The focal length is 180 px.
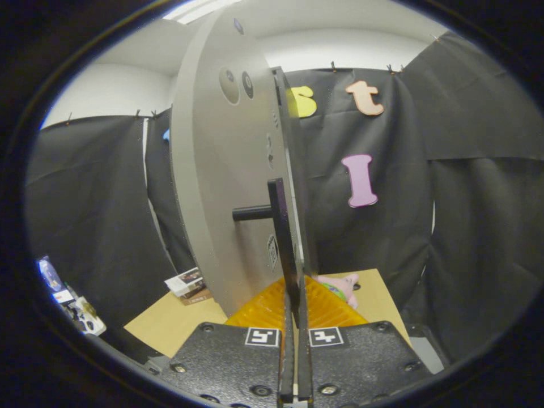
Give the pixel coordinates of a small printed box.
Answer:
(185, 282)

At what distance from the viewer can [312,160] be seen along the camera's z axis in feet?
2.144

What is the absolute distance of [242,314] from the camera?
82 mm

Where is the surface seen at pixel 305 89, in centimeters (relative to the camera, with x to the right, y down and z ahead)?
(12.5, -56.7, 62.8)

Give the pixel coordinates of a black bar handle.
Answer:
(280, 226)

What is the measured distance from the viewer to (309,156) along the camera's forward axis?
65.4 cm

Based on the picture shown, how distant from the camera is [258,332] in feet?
0.190

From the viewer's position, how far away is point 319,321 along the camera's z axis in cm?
7.0

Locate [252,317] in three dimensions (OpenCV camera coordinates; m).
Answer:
(-0.013, 0.069, 0.079)

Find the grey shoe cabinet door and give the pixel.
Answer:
(219, 187)

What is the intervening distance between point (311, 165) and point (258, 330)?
658mm

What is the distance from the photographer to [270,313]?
0.082 meters

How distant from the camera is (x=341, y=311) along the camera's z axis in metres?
0.075

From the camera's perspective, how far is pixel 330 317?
7.2cm

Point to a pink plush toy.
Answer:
[342,283]
